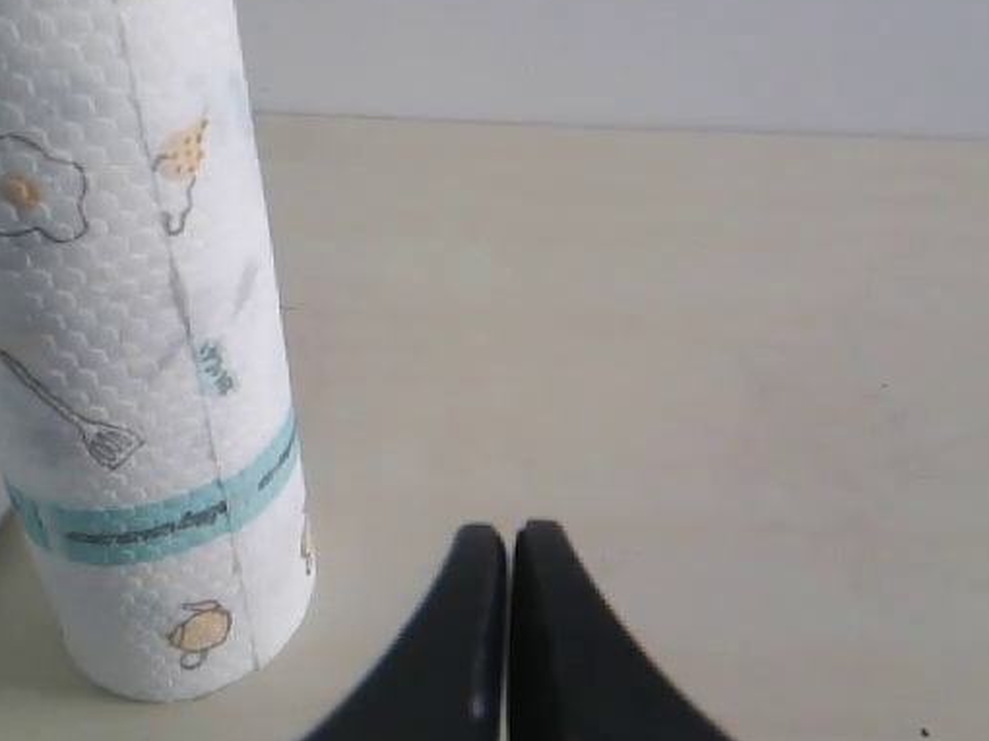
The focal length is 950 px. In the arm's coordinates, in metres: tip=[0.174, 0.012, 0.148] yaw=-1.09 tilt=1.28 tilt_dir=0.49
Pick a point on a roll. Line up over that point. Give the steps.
Roll: at (117, 297)
Where the gripper would land: below the image
Error right in the image ≈ -0.090 m
Error up in the image ≈ 0.104 m
Image right, in the arm's axes = (cos(yaw), sin(yaw)) = (cos(-1.09), sin(-1.09)) = (0.462, -0.887)
Image up, in the arm's axes = (-sin(yaw), cos(yaw)) = (0.887, 0.462)
Move = error right × image right + error up × image up = -0.090 × (0.462, -0.887) + 0.104 × (0.887, 0.462) = (0.051, 0.128) m
Goal = tip + move = (0.174, 0.012) + (0.051, 0.128) = (0.225, 0.140) m
Length of the move = √(0.051² + 0.128²) = 0.138 m
Already lined up (within 0.02 m)? 0.138 ≥ 0.02, so no
